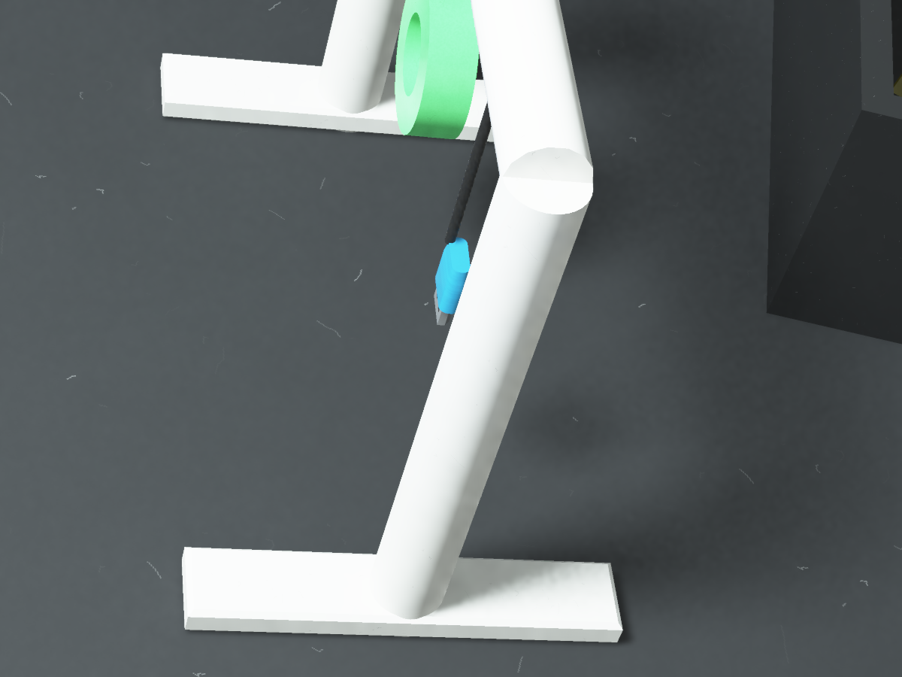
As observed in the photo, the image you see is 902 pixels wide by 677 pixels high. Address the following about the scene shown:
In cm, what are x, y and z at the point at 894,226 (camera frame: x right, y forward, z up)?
(17.9, 97.5, 4.6)

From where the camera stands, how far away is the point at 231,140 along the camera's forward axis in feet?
3.345

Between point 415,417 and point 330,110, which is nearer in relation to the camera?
point 415,417

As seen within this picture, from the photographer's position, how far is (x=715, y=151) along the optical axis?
3.546ft

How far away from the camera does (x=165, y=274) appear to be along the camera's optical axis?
0.962m

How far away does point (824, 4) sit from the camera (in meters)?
1.043

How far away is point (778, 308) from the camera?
101.7 cm

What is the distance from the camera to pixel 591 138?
3.507 feet

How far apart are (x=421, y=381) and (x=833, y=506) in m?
0.171

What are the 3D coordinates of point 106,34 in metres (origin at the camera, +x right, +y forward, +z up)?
(-0.150, 1.046, 0.132)

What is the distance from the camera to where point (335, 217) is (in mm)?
1003

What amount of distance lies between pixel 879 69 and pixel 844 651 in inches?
9.00

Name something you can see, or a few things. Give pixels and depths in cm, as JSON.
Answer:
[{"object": "plug", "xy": [451, 279], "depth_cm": 83.0}]

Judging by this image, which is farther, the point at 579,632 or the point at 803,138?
the point at 803,138

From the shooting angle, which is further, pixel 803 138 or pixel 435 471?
pixel 803 138

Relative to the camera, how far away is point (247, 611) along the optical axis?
0.850 meters

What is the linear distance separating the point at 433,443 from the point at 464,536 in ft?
0.184

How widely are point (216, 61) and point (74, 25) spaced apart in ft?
0.217
